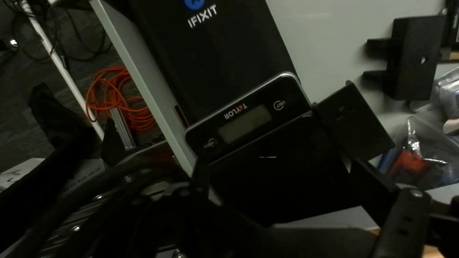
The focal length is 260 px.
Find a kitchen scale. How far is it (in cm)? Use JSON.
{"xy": [268, 144], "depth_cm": 29.9}
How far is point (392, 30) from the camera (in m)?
0.270
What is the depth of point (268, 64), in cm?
28.4
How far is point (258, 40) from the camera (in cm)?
27.8
